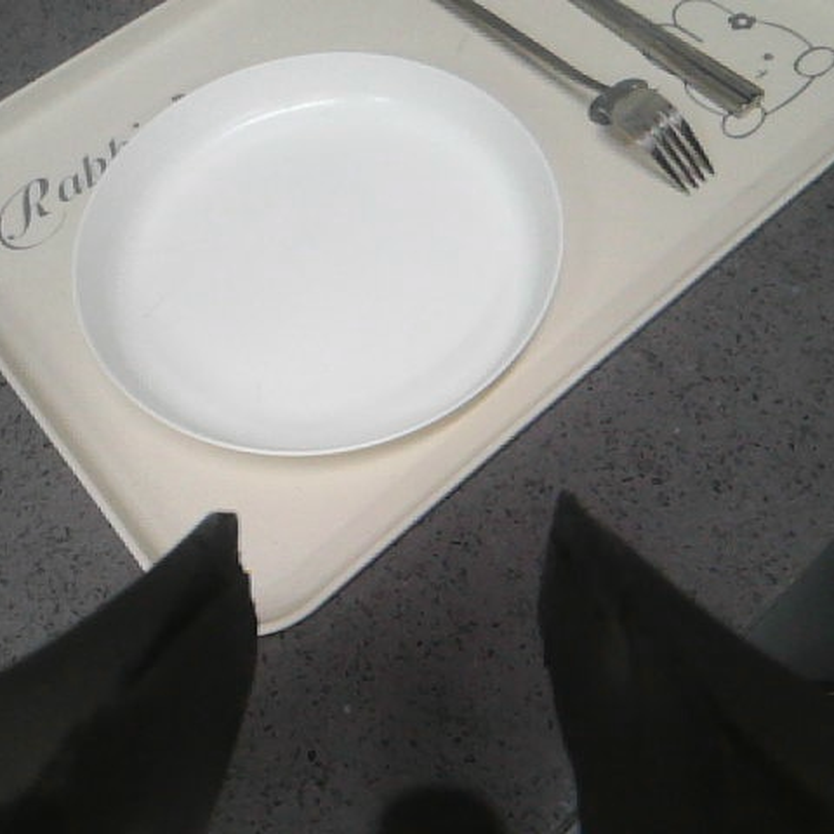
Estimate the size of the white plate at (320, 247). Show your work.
Actual span ~ 18.4 cm
Opposite edges: (74, 276), (560, 230)
Apparent span = sqrt((560 - 74)**2 + (276 - 230)**2) = 488 px
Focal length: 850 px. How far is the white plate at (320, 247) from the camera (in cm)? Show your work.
Distance = focal length * actual span / apparent span = 850 * 18.4 / 488 = 32.0 cm
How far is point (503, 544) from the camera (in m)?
0.28
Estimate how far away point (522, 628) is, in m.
0.27
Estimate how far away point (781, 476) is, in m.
0.28
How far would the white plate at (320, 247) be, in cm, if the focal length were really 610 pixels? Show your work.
Distance = focal length * actual span / apparent span = 610 * 18.4 / 488 = 23.0 cm
